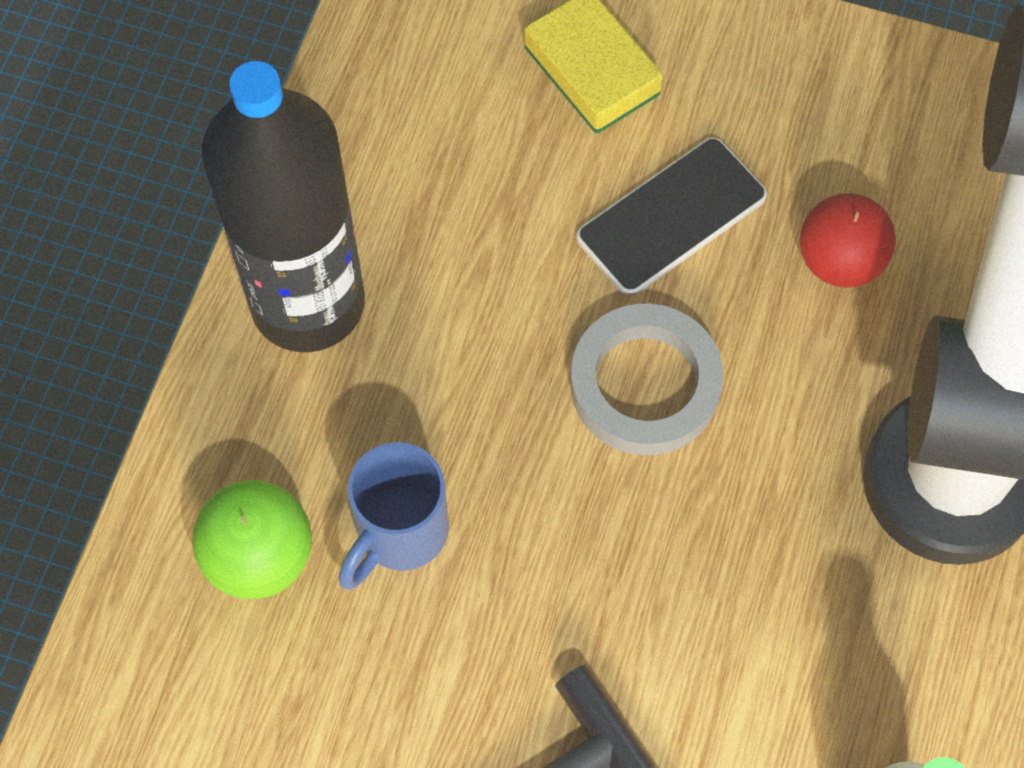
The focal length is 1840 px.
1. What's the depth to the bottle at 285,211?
~3.9 ft.
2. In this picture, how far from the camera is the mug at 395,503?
~4.4 ft.
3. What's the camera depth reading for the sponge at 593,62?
~4.7 ft.
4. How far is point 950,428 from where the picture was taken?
~3.8 ft.
